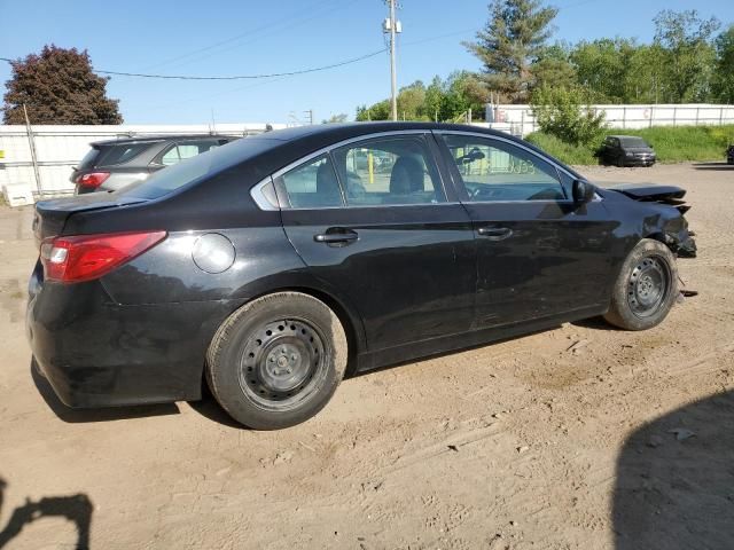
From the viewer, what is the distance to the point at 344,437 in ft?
9.87

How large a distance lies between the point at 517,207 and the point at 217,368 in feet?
6.89

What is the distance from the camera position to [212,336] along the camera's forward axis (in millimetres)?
2779

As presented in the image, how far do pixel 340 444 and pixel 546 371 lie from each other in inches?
61.9

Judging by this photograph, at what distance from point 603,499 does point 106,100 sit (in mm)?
47180

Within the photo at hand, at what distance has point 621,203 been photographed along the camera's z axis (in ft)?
13.8

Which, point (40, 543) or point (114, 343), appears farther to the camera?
point (114, 343)

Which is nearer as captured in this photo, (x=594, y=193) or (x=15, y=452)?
(x=15, y=452)

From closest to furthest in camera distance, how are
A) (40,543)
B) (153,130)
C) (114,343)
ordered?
1. (40,543)
2. (114,343)
3. (153,130)

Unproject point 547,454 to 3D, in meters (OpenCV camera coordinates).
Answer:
(0.88, 0.88, 2.79)

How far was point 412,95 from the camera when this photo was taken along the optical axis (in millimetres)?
69062

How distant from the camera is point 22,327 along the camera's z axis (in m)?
4.86

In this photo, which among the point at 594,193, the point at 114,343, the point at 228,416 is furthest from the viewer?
the point at 594,193

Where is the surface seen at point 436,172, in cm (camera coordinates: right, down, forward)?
(42, -62, 347)

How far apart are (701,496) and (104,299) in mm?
2744

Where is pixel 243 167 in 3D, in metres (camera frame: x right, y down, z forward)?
(-0.64, -0.56, 2.98)

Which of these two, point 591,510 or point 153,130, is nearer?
point 591,510

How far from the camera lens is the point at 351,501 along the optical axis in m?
2.47

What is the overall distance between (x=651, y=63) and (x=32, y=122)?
210 ft

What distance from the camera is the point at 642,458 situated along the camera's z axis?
2.73 m

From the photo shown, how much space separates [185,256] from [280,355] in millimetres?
725

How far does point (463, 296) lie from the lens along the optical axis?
3.43 m

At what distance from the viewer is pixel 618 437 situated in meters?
2.92
